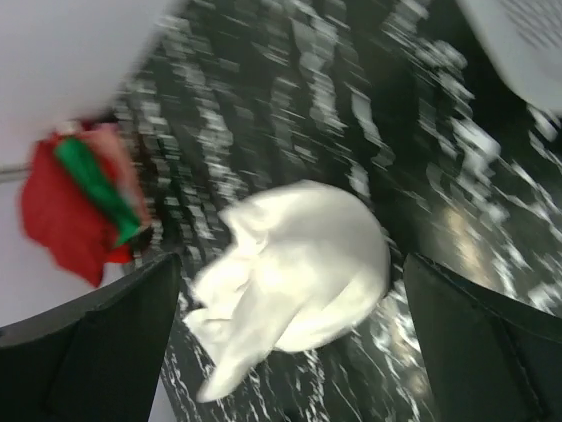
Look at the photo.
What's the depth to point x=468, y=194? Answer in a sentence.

The depth of point x=468, y=194 is 13.3 in.

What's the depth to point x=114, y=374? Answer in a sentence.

The depth of point x=114, y=374 is 3.8 in.

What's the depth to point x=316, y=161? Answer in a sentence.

The depth of point x=316, y=161 is 17.7 in.

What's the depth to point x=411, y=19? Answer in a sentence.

The depth of point x=411, y=19 is 13.4 in.

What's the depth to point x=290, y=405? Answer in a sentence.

The depth of point x=290, y=405 is 23.1 in.

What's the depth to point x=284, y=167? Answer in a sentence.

The depth of point x=284, y=167 is 19.2 in.

